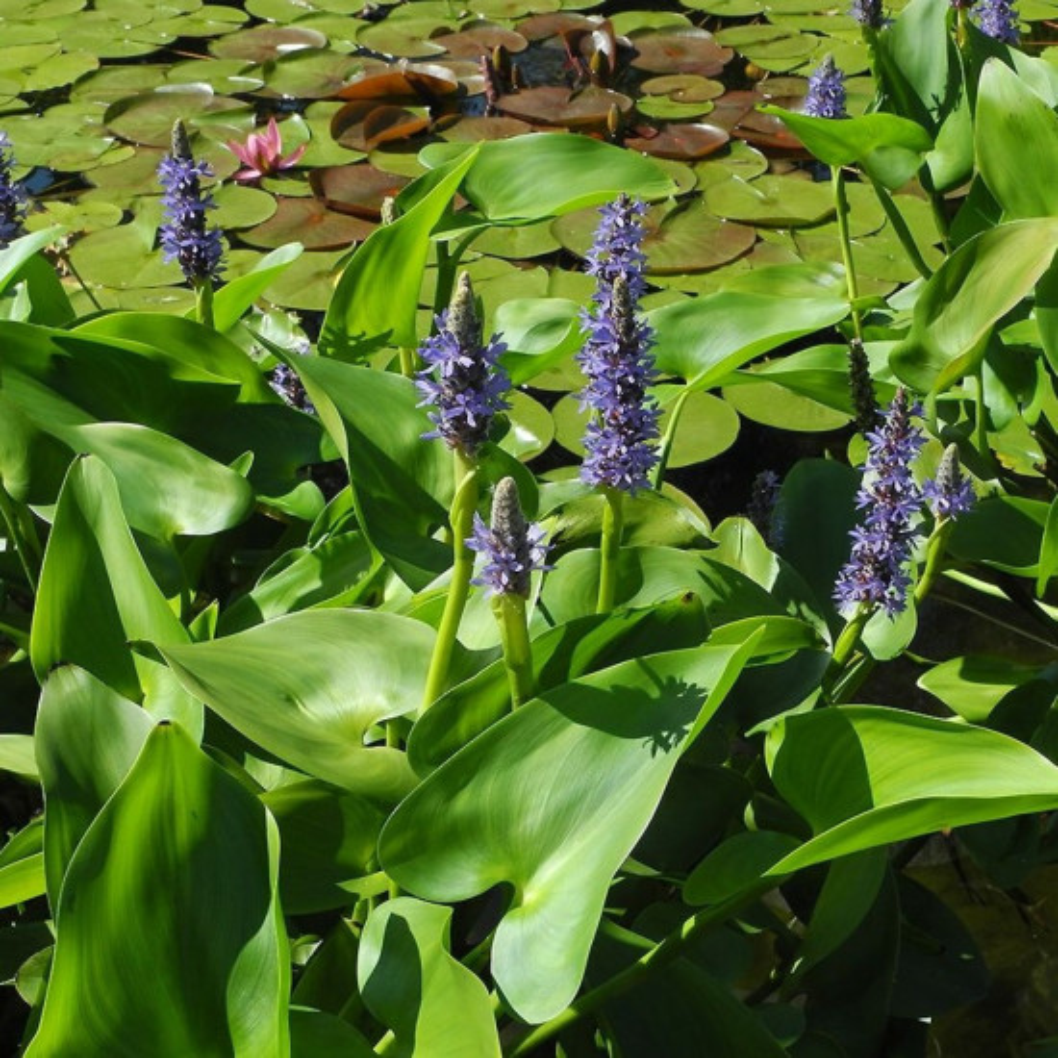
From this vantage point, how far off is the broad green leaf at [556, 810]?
86.7cm
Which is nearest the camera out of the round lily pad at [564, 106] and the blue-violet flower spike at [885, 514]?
The blue-violet flower spike
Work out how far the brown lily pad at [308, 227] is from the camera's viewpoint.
199.6cm
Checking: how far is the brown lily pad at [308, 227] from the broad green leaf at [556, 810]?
120.4cm
